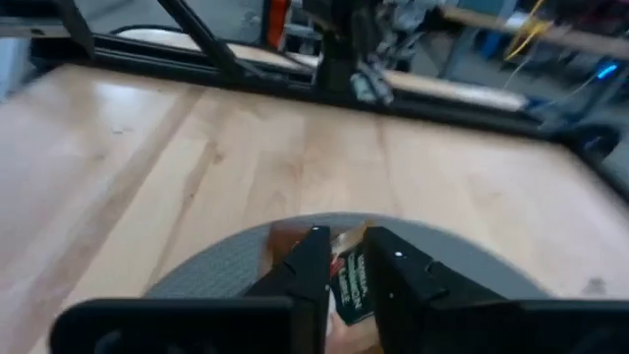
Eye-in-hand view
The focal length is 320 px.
Depth estimate for the surface at (203, 134), please.
A. 1482 mm
B. 348 mm
C. 718 mm
D. 168 mm

B

For my depth test, please say which of the surface at (319, 306) and the surface at (20, 212) is the farther object.
A. the surface at (20, 212)
B. the surface at (319, 306)

A

Q: distance between the surface at (203, 134) and the surface at (44, 291)?
A. 76 mm
B. 197 mm
C. 317 mm
D. 123 mm

B

From the camera's point of view, which is nearer: the surface at (44, 291) or the surface at (120, 193)?
A. the surface at (44, 291)
B. the surface at (120, 193)

A

Judging from the image, how far is the surface at (319, 306) from the surface at (528, 225)?
A. 338 mm
B. 161 mm

A

Tell me how far into the scene the surface at (528, 225) sits, measured from the camera.
A. 200 mm
B. 124 mm
C. 525 mm
D. 324 mm

D

Checking: how far is the surface at (60, 123) from my camera right now?
A. 160 mm
B. 320 mm
C. 80 mm

B

